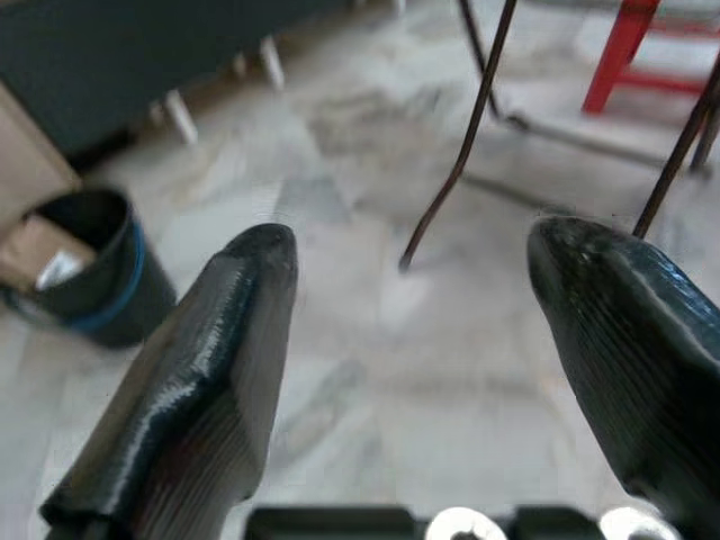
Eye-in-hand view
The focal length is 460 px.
- The spot at [395, 307]: less than 580 mm from camera?
- no
- From the camera, how far is the spot at [408, 282] (millimeters)? No need to be exact.
- 1069 mm
- the depth at the bin @ [83, 275] (millimeters)? No need to be exact.
- 856 mm
- Compute the depth of the spot at [651, 326] in camera coordinates. Report lengths in millimeters. No need to be exact.
- 61 mm
- Report the depth value at the spot at [39, 464]. Report lengths in millimeters. No need to be exact.
- 919 mm
